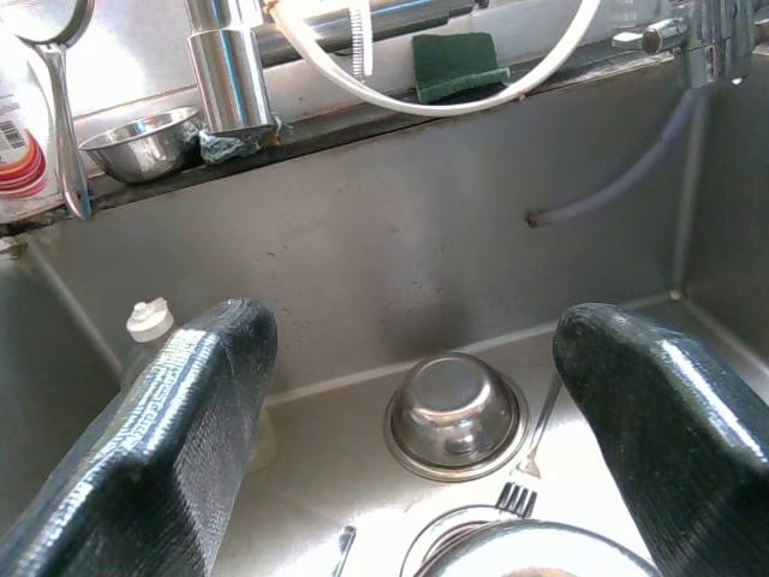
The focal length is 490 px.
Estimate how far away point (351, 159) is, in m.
0.352
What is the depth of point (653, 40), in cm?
22.3
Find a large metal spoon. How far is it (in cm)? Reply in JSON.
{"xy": [46, 24], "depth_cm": 32.5}
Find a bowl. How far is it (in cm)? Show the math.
Position in the image: (150, 147)
Edges: (98, 165), (198, 131)
Apparent size = √((198 − 98)² + (165 − 131)²) = 106 px
True size ≈ 7.3 cm
Depth = focal length × true size / apparent size = 490 × 7.3 / 106 = 33.7 cm
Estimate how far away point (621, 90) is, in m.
0.346
